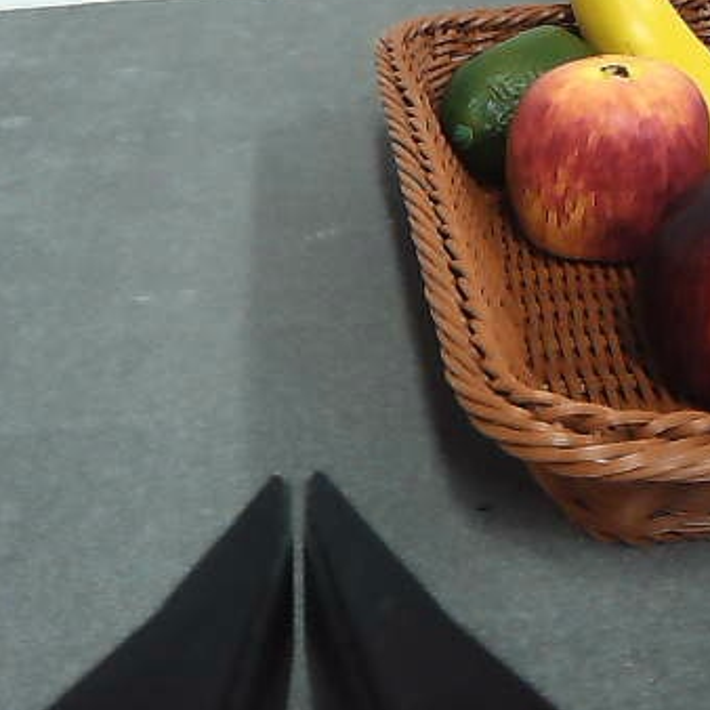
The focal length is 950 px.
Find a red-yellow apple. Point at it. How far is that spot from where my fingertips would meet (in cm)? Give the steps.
Where the fingertips would meet: pixel (307, 503), depth ≈ 12.3 cm
Red-yellow apple: pixel (608, 141), depth ≈ 31.6 cm
Ahead = object depth - fingertip depth = 31.6 - 12.3 = 19.3 cm
Right of the fingertips ≈ 10.1 cm
Down from the fingertips ≈ -7.4 cm
Straight-line distance = √(ahead² + right² + down²) = √(19.3² + 10.1² + (-7.4)²) = 23.0 cm
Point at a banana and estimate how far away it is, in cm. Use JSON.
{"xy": [622, 9], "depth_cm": 39.3}
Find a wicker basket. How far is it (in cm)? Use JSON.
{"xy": [543, 347], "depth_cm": 31.4}
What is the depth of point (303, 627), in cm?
24.2
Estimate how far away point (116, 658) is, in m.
0.08
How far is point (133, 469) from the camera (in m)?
0.29
